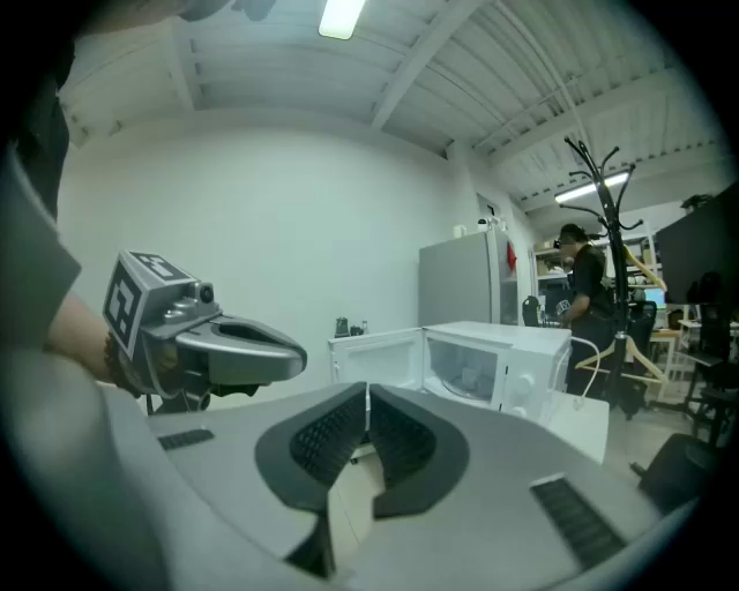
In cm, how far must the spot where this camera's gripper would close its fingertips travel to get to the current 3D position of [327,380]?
105.5

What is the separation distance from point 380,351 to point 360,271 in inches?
27.72

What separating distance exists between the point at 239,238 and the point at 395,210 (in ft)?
3.62

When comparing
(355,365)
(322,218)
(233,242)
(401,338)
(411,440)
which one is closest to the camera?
(411,440)

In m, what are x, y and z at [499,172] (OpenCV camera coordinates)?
(1.854, -1.745, 1.845)

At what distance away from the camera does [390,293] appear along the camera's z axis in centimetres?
122.4

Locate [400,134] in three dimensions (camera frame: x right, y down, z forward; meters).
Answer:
(0.314, -1.651, 1.410)

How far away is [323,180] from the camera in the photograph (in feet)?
3.51

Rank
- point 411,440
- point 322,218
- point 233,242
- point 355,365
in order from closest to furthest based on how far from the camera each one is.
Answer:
point 411,440 < point 355,365 < point 233,242 < point 322,218

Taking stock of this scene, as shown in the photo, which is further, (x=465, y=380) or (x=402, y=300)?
(x=402, y=300)

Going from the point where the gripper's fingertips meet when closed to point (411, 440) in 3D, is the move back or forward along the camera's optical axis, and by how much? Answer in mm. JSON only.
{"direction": "back", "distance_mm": 40}

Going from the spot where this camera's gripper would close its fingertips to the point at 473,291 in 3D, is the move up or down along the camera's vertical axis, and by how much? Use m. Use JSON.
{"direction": "up", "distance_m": 0.070}

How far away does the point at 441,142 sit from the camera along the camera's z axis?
62.25 inches

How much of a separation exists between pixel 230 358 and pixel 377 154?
5.617ft

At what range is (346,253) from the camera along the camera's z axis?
110.9 cm

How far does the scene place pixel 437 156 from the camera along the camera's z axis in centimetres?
159.0

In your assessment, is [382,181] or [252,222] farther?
[382,181]

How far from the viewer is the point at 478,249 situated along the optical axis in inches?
33.70

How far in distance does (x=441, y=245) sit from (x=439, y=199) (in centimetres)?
78.0

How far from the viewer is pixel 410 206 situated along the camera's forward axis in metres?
1.35

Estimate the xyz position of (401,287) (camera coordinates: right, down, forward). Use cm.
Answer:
(23.2, -4.8, 126.4)

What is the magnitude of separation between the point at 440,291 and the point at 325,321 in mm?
756

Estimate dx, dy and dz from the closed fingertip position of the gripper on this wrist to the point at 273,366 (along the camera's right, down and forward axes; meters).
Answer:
(-0.067, 0.002, 0.012)

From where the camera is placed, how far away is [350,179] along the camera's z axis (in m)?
1.15

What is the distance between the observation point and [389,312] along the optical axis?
3.984 feet

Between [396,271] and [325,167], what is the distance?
0.93 metres

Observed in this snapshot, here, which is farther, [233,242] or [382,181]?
[382,181]
